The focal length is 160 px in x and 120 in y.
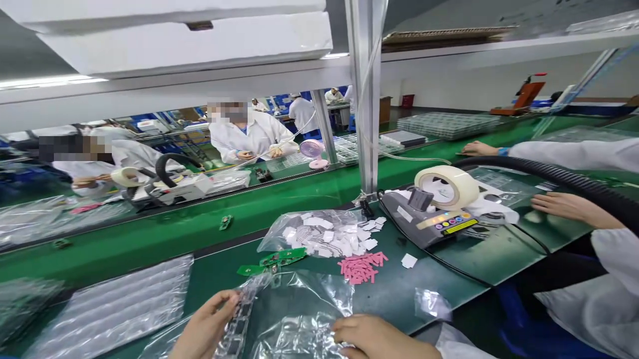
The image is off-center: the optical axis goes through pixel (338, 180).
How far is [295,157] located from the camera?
106.1 cm

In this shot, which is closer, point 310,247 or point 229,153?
point 310,247

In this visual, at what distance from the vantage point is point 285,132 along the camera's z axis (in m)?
1.14

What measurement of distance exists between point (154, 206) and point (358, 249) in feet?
3.09

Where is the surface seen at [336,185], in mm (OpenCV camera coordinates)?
(-13, 40, 896)

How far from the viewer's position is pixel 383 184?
168.8 centimetres

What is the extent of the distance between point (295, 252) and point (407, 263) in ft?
0.90

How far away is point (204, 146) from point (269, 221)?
4915 millimetres

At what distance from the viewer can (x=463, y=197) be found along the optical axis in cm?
29.4

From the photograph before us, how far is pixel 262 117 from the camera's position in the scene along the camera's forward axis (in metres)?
1.02

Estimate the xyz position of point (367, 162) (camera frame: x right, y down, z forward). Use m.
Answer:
(0.077, -0.063, 0.431)

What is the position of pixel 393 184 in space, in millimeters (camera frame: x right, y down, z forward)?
(563, 58, 1621)

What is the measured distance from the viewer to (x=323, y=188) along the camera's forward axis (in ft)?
2.95

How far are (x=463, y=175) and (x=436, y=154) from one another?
0.99 meters

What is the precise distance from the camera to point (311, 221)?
480mm

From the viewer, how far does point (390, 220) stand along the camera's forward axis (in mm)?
475

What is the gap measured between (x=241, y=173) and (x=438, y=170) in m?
0.95

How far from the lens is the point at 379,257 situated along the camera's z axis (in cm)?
38.6

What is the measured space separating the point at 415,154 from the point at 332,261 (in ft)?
3.76
